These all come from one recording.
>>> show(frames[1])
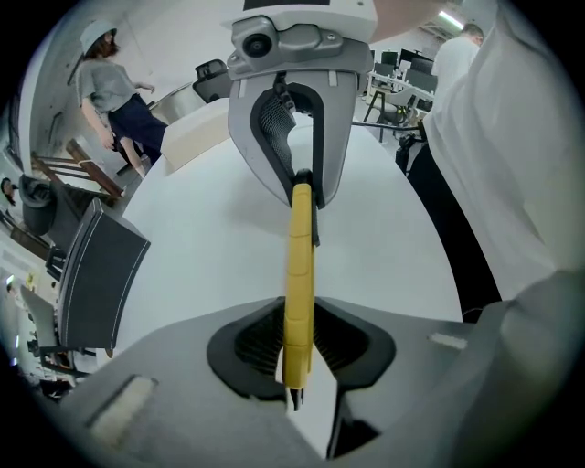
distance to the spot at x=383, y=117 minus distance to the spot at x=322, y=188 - 139cm.
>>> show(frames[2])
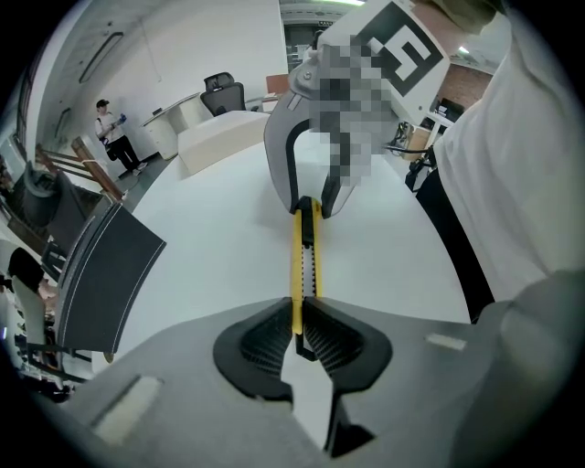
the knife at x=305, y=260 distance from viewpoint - 14cm.
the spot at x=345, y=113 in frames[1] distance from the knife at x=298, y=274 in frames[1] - 10cm.
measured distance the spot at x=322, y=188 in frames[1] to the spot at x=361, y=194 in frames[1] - 9cm.
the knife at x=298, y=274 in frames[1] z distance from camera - 7cm.
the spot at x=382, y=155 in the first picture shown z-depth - 19cm.
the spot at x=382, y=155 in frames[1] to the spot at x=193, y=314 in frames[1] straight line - 33cm.
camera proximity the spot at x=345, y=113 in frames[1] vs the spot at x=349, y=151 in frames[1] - The spot at x=345, y=113 in frames[1].
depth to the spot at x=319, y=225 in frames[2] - 16cm.
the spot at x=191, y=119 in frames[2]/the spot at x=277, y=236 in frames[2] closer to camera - The spot at x=277, y=236 in frames[2].
